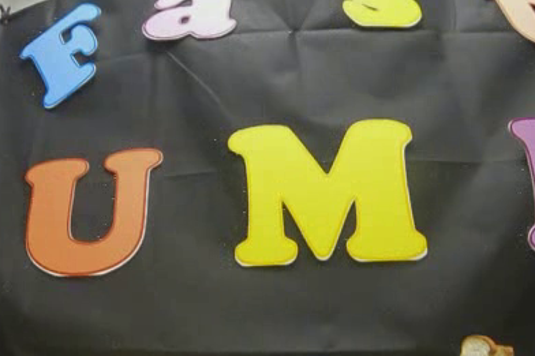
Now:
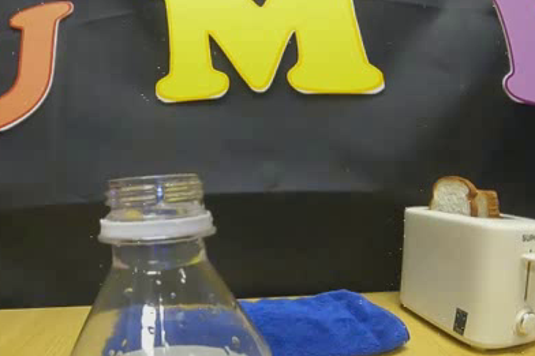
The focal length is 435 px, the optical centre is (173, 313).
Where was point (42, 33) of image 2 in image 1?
[135, 181]
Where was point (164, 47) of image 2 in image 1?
[243, 210]
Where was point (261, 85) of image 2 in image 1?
[324, 253]
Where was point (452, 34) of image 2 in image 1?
[488, 191]
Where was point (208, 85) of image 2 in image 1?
[280, 252]
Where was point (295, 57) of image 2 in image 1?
[354, 226]
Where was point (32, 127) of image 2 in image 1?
[125, 275]
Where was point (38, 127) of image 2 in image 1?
[131, 275]
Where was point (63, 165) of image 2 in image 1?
[152, 313]
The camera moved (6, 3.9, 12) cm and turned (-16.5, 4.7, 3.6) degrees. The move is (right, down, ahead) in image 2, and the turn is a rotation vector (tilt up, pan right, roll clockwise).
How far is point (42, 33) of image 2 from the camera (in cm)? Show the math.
Match in image 1: (135, 181)
Lens distortion: too large to triangulate
Depth by eye ≈ 56.4 cm
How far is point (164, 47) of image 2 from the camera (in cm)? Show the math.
Match in image 1: (243, 210)
Lens distortion: too large to triangulate
Depth by eye ≈ 53.2 cm
